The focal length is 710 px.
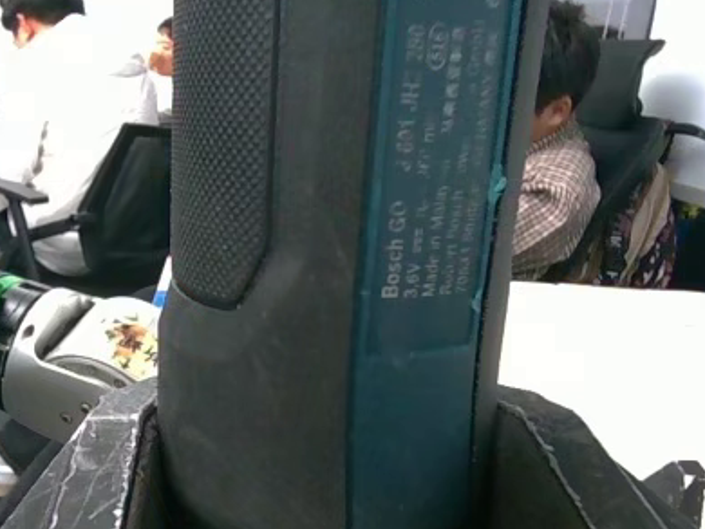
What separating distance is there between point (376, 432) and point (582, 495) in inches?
0.77

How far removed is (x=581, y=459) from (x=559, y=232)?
112.5cm

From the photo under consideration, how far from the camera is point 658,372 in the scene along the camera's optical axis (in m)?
0.550

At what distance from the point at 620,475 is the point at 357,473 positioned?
0.083 feet

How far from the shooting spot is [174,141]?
0.068 metres

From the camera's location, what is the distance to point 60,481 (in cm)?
6.4

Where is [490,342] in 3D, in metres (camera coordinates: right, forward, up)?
(0.014, 0.072, -0.008)

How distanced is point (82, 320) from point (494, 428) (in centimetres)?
21.9

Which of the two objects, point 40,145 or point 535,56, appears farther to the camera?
point 40,145

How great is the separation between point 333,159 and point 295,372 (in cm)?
1.9

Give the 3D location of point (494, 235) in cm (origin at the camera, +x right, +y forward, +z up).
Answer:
(1.3, 6.8, 0.3)

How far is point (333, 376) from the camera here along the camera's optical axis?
0.065 metres

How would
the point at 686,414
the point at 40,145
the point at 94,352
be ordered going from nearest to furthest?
the point at 94,352
the point at 686,414
the point at 40,145

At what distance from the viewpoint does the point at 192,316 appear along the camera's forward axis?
0.221 feet

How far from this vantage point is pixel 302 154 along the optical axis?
0.201 ft

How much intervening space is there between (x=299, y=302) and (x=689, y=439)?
0.450 m

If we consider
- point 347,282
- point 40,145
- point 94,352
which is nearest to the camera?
point 347,282

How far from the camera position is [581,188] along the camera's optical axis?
1176 millimetres

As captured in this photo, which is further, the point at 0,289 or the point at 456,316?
the point at 0,289

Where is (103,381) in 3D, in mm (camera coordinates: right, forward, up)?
(-90, 245, -42)

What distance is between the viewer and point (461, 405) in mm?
71

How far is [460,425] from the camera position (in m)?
0.071

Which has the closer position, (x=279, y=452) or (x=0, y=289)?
(x=279, y=452)
